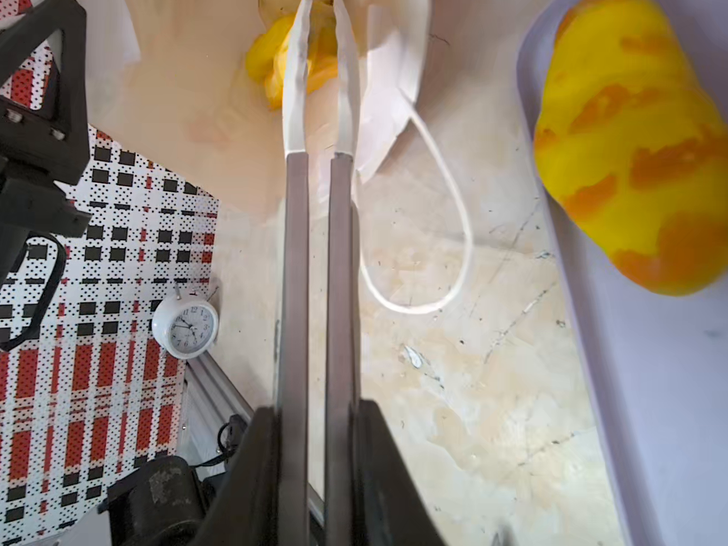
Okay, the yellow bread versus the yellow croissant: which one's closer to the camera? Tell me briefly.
The yellow croissant is closer.

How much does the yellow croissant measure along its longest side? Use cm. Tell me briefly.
It measures roughly 11.8 cm.

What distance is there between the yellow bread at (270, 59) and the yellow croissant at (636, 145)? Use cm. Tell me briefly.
23.1 cm or so.

